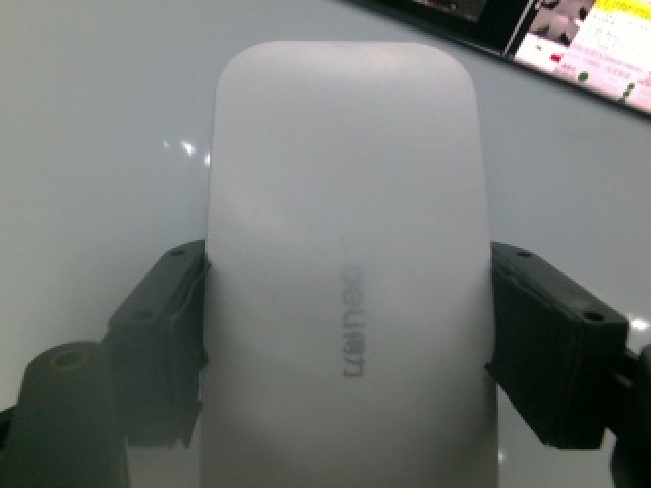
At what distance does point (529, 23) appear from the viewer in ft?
4.558

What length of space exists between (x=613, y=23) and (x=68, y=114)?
1595mm

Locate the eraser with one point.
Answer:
[346,275]

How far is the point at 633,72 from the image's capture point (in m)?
1.346

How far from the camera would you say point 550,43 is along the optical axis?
54.70 inches

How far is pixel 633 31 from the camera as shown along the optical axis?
130.6 centimetres

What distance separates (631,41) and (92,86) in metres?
1.603

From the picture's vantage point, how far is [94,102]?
6.19 inches

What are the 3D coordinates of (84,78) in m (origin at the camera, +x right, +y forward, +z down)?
(-0.089, 0.159, -0.062)

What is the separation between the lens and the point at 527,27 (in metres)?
1.396

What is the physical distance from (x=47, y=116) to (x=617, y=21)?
160.3 centimetres

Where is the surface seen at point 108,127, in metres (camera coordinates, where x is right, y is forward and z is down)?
(-0.078, 0.155, -0.042)

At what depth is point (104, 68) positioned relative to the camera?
6.24 inches

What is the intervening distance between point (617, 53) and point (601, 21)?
0.352 ft

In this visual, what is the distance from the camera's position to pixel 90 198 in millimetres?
159
